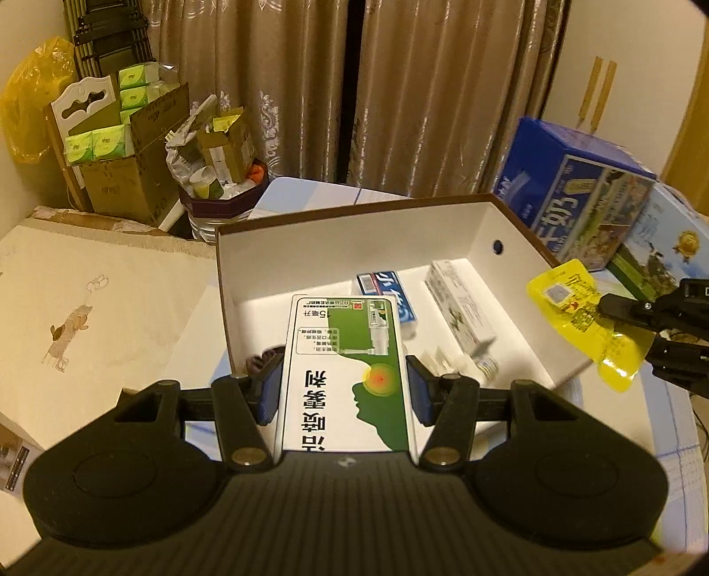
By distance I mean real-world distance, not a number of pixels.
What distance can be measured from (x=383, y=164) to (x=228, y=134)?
815 mm

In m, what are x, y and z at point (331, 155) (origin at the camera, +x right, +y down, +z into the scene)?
(-0.067, -0.563, 1.404)

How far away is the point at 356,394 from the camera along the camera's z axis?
100 millimetres

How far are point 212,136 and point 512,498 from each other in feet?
3.300

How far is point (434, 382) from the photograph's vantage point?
101 millimetres

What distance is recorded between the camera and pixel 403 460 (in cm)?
6.0

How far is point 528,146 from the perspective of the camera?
340 mm

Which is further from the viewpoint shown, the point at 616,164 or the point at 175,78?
the point at 175,78

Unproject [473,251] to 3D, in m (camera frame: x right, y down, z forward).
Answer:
(0.183, -0.043, 0.450)

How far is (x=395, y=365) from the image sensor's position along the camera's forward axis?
4.34 inches

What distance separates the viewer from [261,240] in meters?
0.321

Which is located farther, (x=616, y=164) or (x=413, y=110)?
(x=413, y=110)

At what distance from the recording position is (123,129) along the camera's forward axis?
2.208 ft

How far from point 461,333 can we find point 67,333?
2.805 feet

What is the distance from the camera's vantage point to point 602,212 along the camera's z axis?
0.368 m

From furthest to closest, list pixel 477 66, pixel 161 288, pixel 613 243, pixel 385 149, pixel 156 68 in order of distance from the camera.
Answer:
pixel 385 149 > pixel 477 66 > pixel 156 68 > pixel 161 288 > pixel 613 243

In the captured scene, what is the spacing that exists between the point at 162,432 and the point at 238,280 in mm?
302
